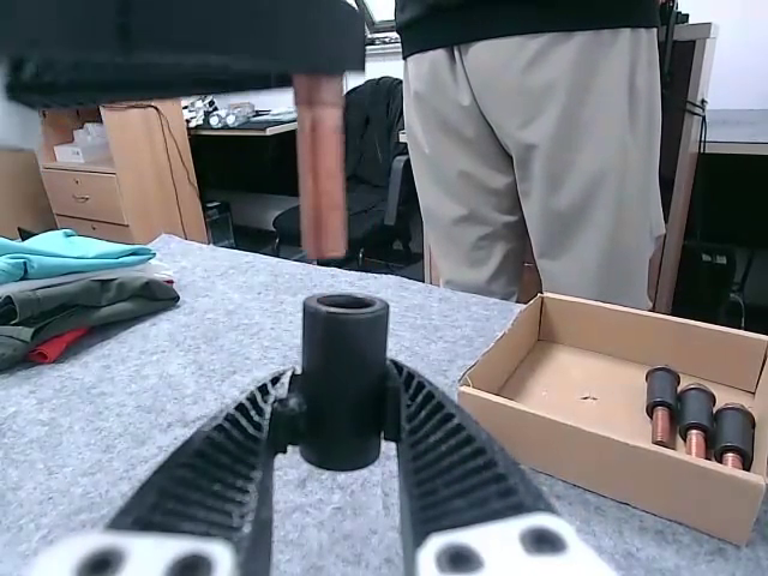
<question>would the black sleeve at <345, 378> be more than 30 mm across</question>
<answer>No.</answer>
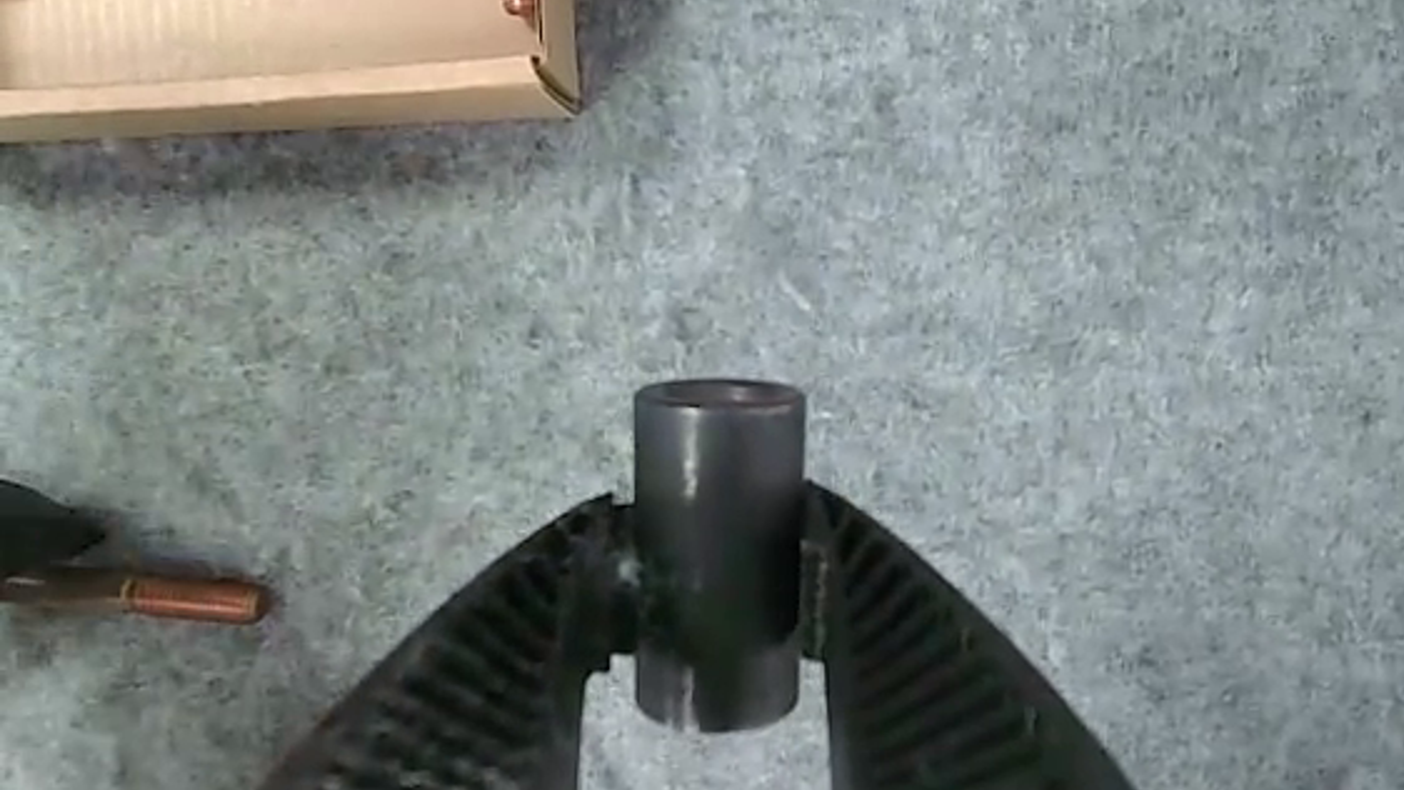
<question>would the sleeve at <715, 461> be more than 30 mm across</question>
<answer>No.</answer>
